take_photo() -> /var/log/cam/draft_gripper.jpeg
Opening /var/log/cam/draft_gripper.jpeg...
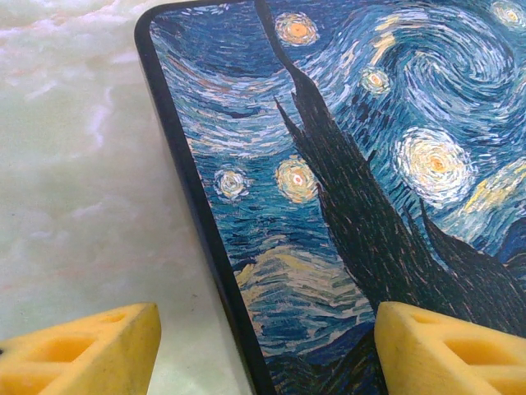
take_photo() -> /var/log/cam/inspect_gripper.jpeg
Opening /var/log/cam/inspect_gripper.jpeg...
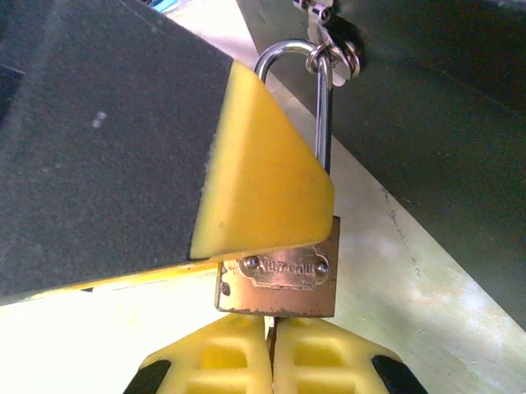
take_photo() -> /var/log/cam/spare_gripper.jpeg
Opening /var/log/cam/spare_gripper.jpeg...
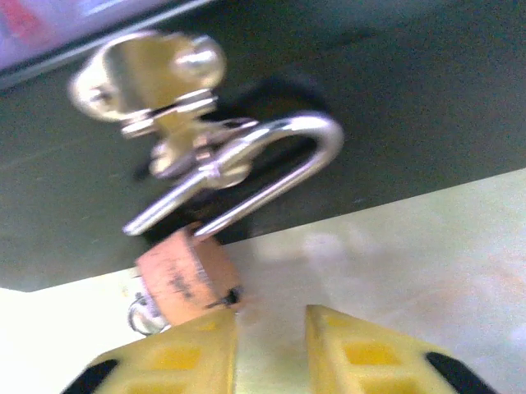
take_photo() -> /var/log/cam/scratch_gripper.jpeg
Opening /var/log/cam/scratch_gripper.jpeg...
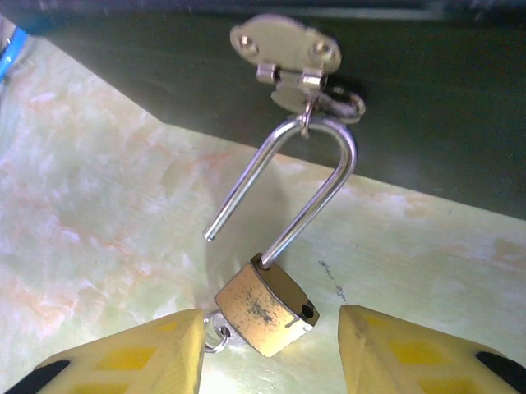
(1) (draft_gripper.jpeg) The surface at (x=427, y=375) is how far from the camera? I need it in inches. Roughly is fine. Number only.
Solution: 3
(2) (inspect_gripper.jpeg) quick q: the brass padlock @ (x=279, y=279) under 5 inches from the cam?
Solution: yep
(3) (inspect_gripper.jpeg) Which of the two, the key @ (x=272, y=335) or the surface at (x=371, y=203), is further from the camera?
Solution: surface at (x=371, y=203)
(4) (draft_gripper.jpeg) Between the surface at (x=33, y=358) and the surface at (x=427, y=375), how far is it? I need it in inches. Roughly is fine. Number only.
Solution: 3
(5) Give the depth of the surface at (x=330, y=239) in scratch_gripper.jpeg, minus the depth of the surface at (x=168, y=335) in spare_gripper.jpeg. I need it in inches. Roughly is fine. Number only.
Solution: 2
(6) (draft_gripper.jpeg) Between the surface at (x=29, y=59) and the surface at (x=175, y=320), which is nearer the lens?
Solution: surface at (x=175, y=320)
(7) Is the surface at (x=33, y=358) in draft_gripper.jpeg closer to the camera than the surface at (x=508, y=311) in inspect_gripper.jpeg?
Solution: yep
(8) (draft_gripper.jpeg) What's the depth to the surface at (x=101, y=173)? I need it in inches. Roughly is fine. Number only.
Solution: 7
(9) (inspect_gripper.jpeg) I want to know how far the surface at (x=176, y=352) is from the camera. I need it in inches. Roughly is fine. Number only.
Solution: 3
